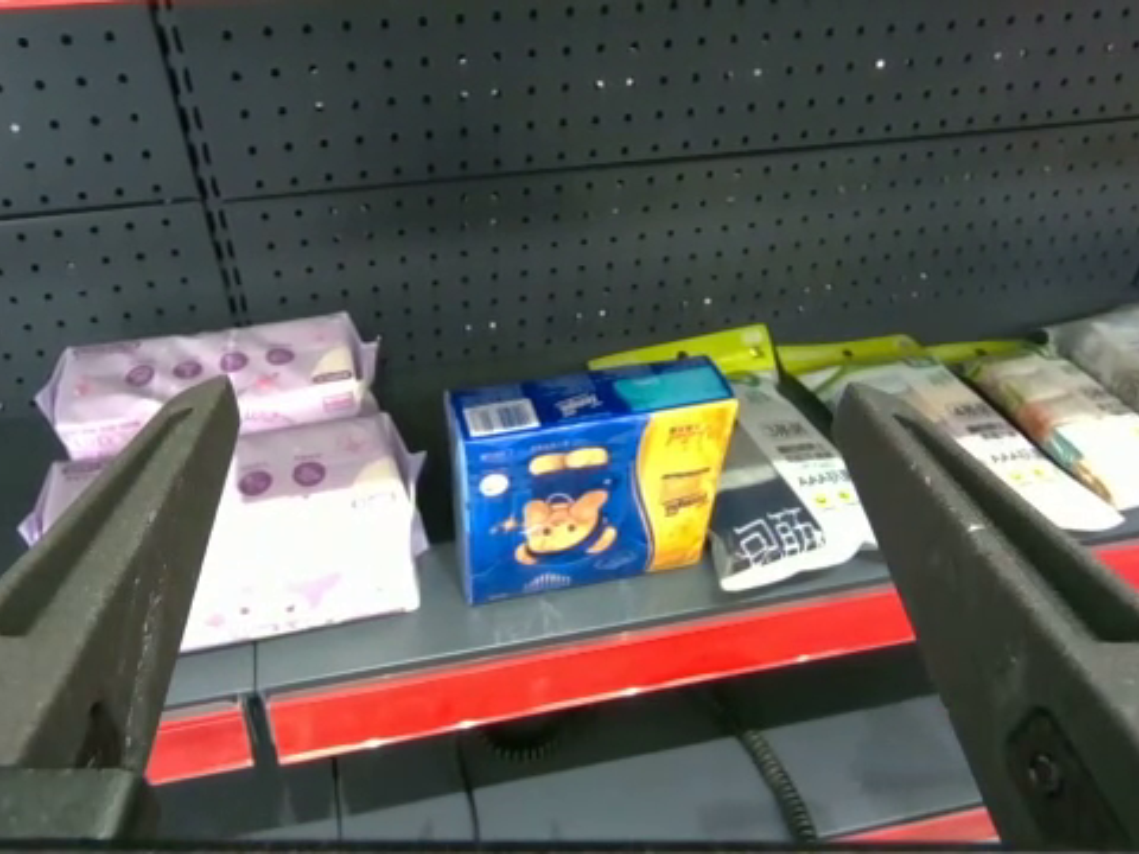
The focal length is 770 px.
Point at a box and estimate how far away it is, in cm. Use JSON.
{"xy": [587, 449], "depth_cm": 43.5}
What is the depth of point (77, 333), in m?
0.59
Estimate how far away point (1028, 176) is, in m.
0.66
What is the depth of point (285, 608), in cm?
47.2
